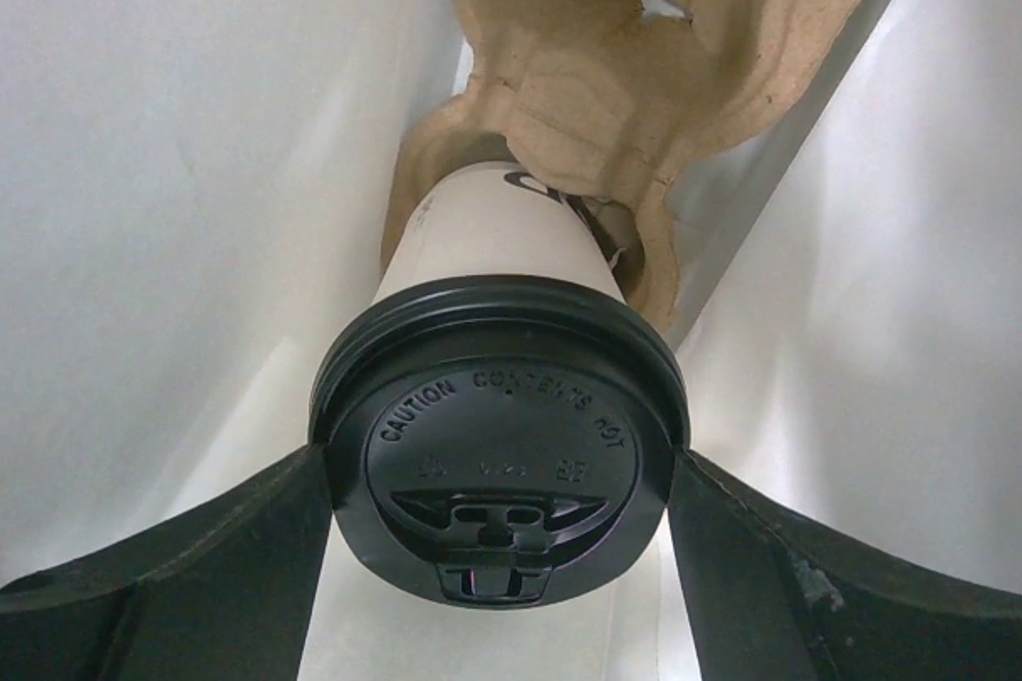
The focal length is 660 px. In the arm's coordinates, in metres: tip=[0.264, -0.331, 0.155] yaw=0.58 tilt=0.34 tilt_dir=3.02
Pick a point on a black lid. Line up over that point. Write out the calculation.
Black lid: pixel (499, 416)
Where the gripper would land: (501, 461)
Offset right in the image ≈ 0.003 m
Offset up in the image ≈ 0.021 m
Image right, in the arm's axes = (cos(yaw), sin(yaw)) = (cos(0.58), sin(0.58)) = (0.836, 0.548)
Image up, in the arm's axes = (-sin(yaw), cos(yaw)) = (-0.548, 0.836)
Move = offset right × image right + offset up × image up = 0.003 × (0.836, 0.548) + 0.021 × (-0.548, 0.836) = (-0.009, 0.019) m
Goal = tip + move = (0.264, -0.331) + (-0.009, 0.019) = (0.255, -0.312) m
Length of the move = √((-0.009)² + 0.019²) = 0.021 m
Already lined up (within 0.02 m)? 0.021 ≥ 0.02, so no
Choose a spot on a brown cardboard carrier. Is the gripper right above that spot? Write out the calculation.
Brown cardboard carrier: pixel (604, 94)
Where the gripper would land: (501, 461)
Offset right in the image ≈ 0.002 m
Offset up in the image ≈ 0.051 m
Image right, in the arm's axes = (cos(yaw), sin(yaw)) = (cos(0.58), sin(0.58)) = (0.836, 0.548)
Image up, in the arm's axes = (-sin(yaw), cos(yaw)) = (-0.548, 0.836)
Move = offset right × image right + offset up × image up = 0.002 × (0.836, 0.548) + 0.051 × (-0.548, 0.836) = (-0.026, 0.044) m
Goal = tip + move = (0.264, -0.331) + (-0.026, 0.044) = (0.238, -0.287) m
Length of the move = √((-0.026)² + 0.044²) = 0.051 m
Lined up (within 0.02 m)? 0.051 ≥ 0.02, so no
